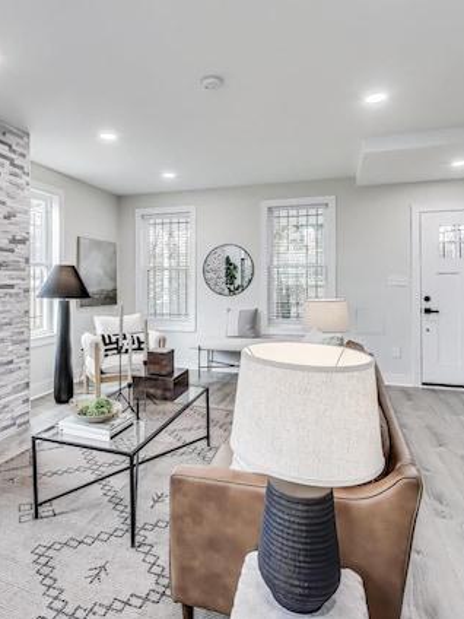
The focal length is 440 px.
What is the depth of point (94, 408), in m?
2.430
